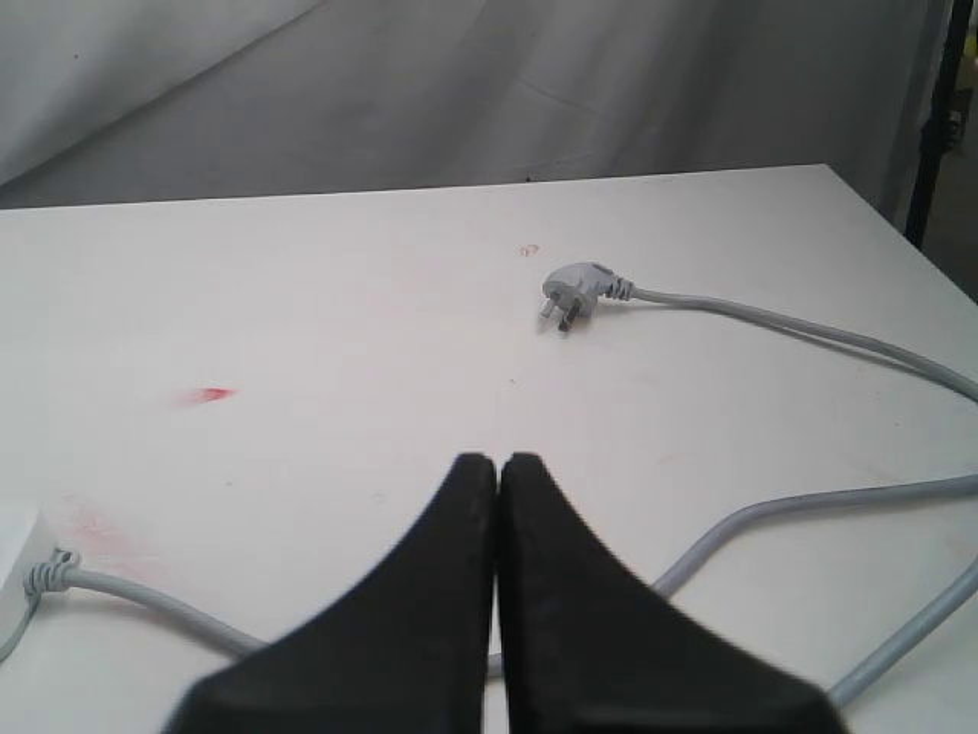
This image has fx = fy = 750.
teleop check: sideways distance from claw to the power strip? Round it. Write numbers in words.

Nineteen centimetres to the left.

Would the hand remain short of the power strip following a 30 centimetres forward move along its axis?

No.

